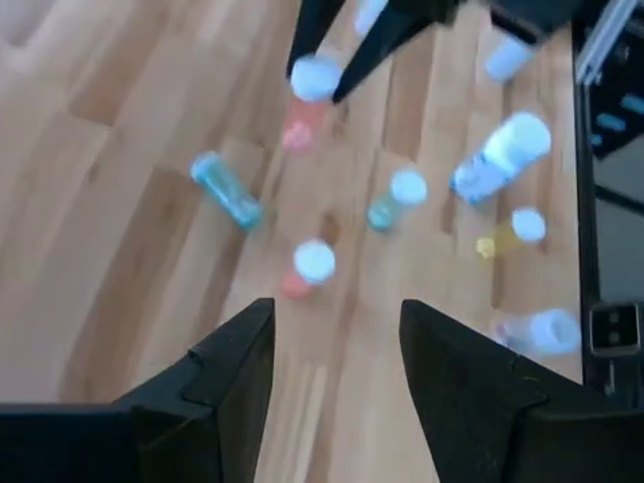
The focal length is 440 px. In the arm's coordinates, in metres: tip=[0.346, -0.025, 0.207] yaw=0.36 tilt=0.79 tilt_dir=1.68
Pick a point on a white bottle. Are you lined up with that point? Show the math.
White bottle: at (515, 146)
Where the gripper would land, going straight down: (246, 393)
Gap right in the picture: about 0.201 m
Gap up in the picture: about 0.187 m
Picture right, in the arm's axes = (cos(yaw), sin(yaw)) = (cos(0.36), sin(0.36)) = (0.936, 0.352)
Picture up, in the arm's axes = (-sin(yaw), cos(yaw)) = (-0.352, 0.936)
Move = gap right * picture right + gap up * picture up = 0.201 * (0.936, 0.352) + 0.187 * (-0.352, 0.936) = (0.122, 0.246) m
Goal = tip + move = (0.346, -0.025) + (0.122, 0.246) = (0.468, 0.221) m
Length of the move = sqrt(0.122^2 + 0.246^2) = 0.275 m
Lined up (within 0.02 m)? 0.275 >= 0.02, so no
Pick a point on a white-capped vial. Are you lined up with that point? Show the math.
White-capped vial: at (405, 195)
Where the gripper would land, going straight down: (246, 393)
Gap right in the picture: about 0.106 m
Gap up in the picture: about 0.140 m
Picture right, in the arm's axes = (cos(yaw), sin(yaw)) = (cos(0.36), sin(0.36)) = (0.936, 0.352)
Picture up, in the arm's axes = (-sin(yaw), cos(yaw)) = (-0.352, 0.936)
Move = gap right * picture right + gap up * picture up = 0.106 * (0.936, 0.352) + 0.140 * (-0.352, 0.936) = (0.050, 0.168) m
Goal = tip + move = (0.346, -0.025) + (0.050, 0.168) = (0.396, 0.143) m
Length of the move = sqrt(0.050^2 + 0.168^2) = 0.175 m
Lined up (within 0.02 m)? 0.175 >= 0.02, so no
